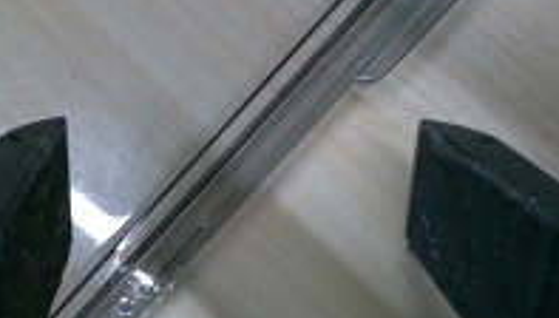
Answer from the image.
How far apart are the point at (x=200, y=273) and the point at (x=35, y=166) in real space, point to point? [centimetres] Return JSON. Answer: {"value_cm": 5.1}
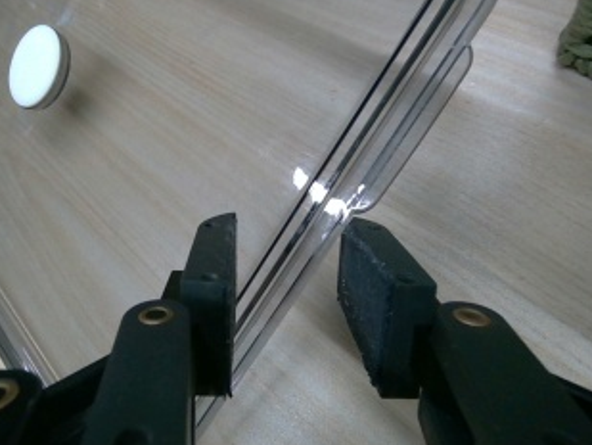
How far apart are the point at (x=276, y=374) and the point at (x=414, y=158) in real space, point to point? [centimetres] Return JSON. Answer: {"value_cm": 8.1}
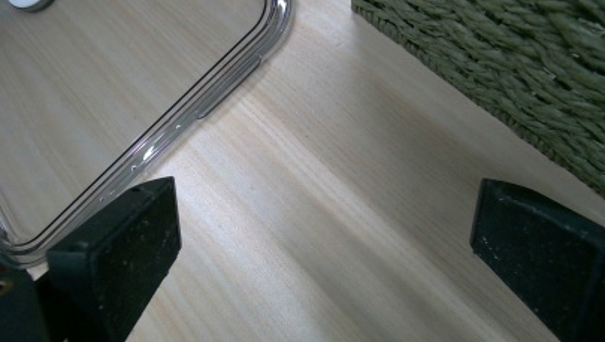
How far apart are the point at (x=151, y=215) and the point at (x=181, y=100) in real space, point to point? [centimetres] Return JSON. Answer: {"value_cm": 10.3}
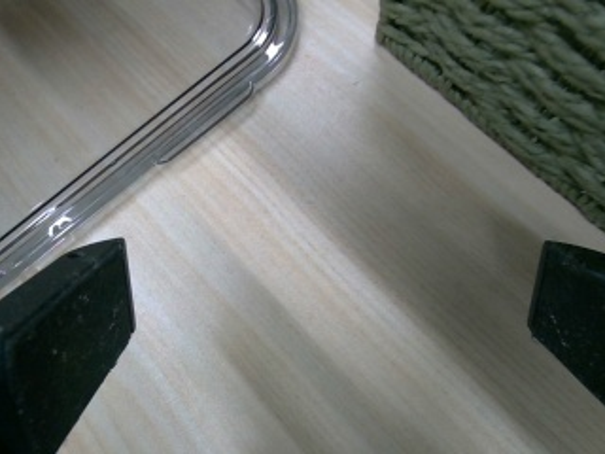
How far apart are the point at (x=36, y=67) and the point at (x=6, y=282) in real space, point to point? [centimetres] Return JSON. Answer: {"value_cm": 8.3}
